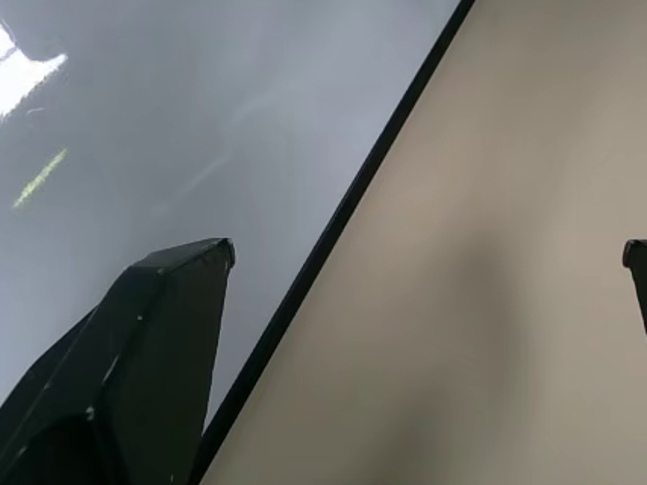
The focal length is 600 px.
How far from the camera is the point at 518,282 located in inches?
6.22

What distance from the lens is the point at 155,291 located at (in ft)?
0.244

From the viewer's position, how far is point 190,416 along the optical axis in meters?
0.084

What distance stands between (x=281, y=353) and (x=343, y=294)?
2.3 centimetres

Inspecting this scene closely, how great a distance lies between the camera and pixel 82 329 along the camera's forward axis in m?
0.070

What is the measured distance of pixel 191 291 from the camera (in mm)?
84

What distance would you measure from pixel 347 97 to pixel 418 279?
0.054m

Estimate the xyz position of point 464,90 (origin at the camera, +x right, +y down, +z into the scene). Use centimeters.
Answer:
(4.5, -4.9, 18.8)

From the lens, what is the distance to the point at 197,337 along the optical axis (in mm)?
87

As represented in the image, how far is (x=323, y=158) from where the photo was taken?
15.7 cm

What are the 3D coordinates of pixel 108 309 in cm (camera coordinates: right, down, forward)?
(-2.5, 0.8, 7.2)

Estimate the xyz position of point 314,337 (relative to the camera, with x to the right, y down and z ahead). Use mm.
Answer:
(-2, 22, 142)

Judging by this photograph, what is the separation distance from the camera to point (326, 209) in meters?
0.156

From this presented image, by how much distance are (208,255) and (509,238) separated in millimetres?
100

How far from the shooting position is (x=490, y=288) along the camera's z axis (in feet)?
0.515

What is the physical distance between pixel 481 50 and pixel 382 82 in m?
0.047

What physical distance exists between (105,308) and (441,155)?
0.124 m
